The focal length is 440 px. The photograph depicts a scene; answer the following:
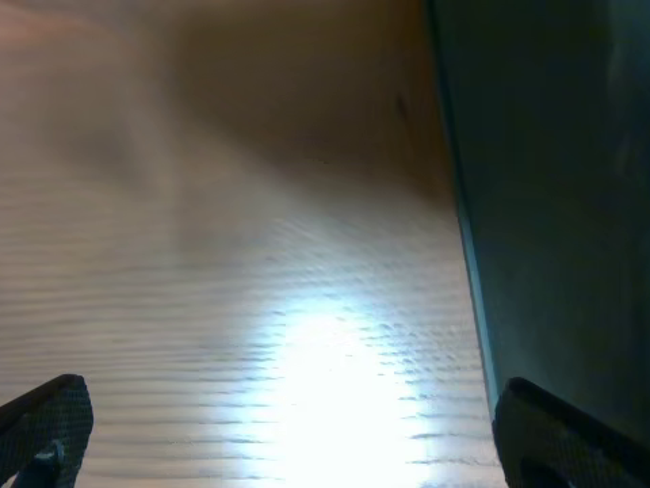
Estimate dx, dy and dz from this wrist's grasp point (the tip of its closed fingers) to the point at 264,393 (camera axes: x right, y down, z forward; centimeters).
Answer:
(-1.4, 2.2, 6.8)

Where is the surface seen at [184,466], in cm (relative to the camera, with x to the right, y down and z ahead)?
(-5.6, 8.8, 16.9)

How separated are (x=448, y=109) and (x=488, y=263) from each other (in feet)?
0.17

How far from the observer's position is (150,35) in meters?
0.14

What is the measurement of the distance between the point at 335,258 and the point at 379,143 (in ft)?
0.13

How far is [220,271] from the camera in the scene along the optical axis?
152 millimetres

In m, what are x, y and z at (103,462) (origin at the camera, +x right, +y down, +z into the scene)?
(-0.089, 0.088, 0.169)

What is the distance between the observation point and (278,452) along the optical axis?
168 millimetres

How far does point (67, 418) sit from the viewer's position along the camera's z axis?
8.3 centimetres

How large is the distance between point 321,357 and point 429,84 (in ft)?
0.33

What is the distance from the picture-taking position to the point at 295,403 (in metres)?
0.16

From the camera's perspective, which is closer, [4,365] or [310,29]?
[310,29]

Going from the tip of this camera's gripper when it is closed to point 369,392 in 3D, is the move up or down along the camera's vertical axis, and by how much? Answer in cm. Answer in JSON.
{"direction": "down", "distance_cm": 2.1}

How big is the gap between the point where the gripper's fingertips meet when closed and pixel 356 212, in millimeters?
73

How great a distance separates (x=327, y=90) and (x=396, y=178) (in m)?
0.04

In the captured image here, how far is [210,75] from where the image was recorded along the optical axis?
0.14 m

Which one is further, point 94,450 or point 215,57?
point 94,450

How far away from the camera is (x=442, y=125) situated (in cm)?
14.3

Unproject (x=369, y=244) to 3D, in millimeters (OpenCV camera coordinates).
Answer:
(15, 0, 151)

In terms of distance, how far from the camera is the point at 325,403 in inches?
6.46

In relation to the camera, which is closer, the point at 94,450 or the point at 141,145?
the point at 141,145

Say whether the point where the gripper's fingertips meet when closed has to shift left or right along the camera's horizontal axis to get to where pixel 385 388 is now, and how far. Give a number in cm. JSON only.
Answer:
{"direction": "right", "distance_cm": 3.1}

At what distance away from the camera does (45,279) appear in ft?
0.50

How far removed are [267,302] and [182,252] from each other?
0.04 metres

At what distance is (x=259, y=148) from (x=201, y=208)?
1.12 inches
